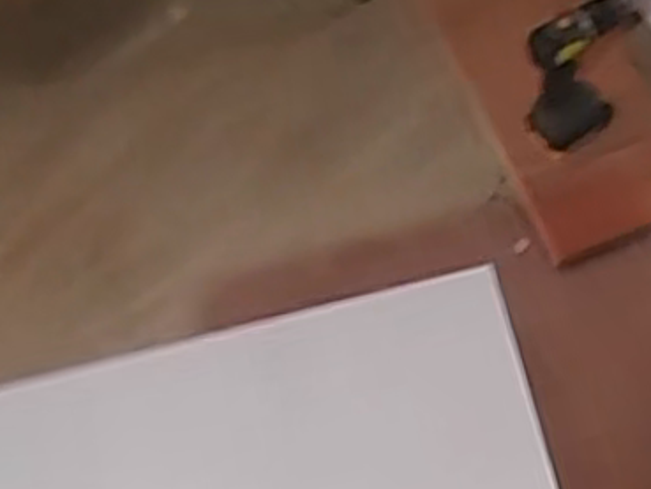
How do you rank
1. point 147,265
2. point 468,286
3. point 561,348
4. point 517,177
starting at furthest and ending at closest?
point 147,265 → point 517,177 → point 561,348 → point 468,286

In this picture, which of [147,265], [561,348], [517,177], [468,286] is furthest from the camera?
[147,265]

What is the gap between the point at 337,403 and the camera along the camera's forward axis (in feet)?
2.510

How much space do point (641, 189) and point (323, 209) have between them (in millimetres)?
529

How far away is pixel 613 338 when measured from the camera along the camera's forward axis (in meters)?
1.471

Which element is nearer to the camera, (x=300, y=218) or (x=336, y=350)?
(x=336, y=350)

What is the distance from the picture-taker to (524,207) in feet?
5.283

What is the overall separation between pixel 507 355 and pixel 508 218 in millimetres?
857

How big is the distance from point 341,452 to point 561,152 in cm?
97.4

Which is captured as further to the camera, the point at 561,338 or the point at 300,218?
the point at 300,218

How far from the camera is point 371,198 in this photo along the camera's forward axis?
189.4cm

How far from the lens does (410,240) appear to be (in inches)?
61.18

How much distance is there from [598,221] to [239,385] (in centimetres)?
93.7

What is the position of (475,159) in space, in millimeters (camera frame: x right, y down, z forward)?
(250, -141, 1931)

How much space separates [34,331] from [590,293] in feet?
2.540

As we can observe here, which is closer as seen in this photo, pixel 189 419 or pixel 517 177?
pixel 189 419

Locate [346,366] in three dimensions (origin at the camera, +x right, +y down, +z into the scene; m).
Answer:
(0.015, 0.078, 0.759)

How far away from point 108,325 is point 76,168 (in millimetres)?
268

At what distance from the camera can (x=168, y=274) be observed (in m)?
1.786

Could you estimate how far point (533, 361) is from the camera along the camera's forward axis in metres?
1.480

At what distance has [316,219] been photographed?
1886mm

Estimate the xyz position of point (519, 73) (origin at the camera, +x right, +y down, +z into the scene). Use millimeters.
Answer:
(290, -258, 1725)

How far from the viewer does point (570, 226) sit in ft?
5.221
